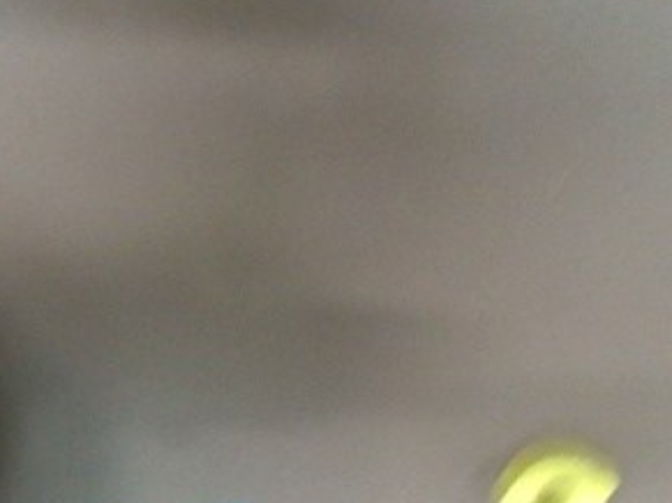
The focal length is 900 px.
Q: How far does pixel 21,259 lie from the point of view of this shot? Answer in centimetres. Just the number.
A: 20.1
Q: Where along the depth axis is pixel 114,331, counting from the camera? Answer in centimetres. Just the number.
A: 21.2
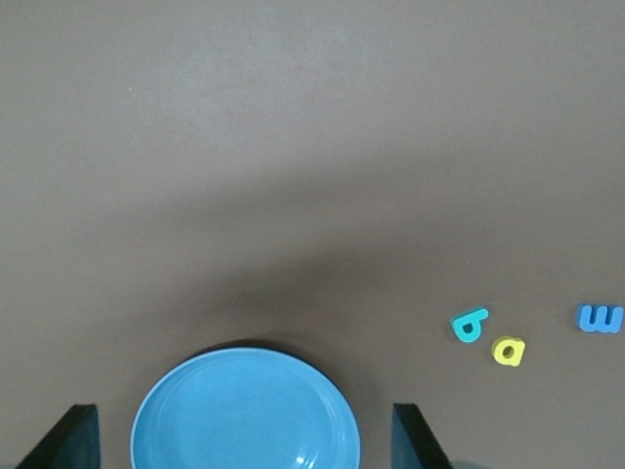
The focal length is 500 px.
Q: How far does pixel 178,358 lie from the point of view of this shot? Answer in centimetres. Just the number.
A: 42.8
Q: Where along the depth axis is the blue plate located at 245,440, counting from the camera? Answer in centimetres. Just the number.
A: 44.4
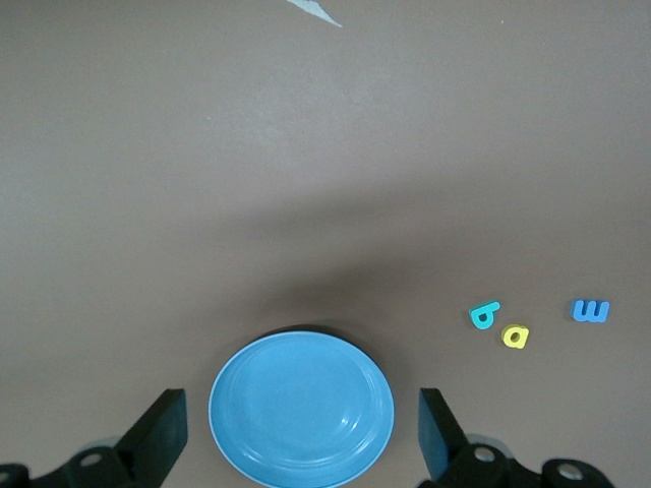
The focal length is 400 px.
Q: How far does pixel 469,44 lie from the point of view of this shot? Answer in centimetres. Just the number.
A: 35.9
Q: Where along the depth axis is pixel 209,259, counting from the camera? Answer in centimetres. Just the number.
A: 40.4
